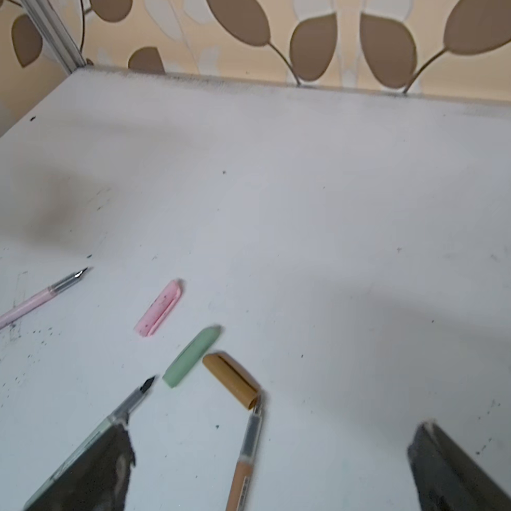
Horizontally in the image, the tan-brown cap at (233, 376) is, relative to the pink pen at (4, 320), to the right.
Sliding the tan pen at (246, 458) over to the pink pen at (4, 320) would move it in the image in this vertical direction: up.
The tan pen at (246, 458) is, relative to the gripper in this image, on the left.
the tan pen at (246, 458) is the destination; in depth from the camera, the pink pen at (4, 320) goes closer
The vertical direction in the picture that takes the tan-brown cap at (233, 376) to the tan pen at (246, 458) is down.
